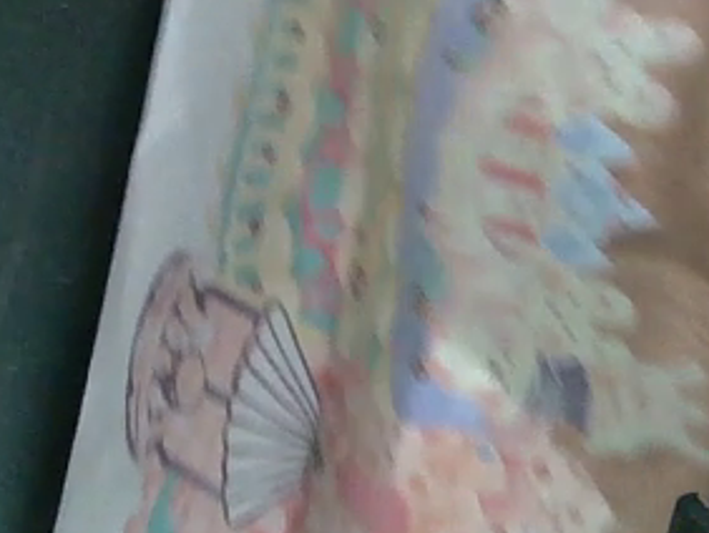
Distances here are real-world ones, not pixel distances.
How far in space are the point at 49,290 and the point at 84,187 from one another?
0.019 meters

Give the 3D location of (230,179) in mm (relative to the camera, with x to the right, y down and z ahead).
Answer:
(-21, -14, 161)

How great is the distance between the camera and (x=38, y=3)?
0.481 feet

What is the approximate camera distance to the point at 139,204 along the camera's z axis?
0.564 ft

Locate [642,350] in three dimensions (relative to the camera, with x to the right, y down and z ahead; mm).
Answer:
(33, 10, 121)

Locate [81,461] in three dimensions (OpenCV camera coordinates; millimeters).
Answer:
(-51, 37, 183)

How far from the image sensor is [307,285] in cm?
15.2

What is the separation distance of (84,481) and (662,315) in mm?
111

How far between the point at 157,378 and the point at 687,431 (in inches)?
3.47

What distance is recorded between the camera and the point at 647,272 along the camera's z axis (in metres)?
0.123

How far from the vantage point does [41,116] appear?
0.155m

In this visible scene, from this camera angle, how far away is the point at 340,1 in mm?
148

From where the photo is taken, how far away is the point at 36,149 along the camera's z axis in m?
0.157

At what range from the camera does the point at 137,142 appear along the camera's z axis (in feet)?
0.574

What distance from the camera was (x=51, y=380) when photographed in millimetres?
180
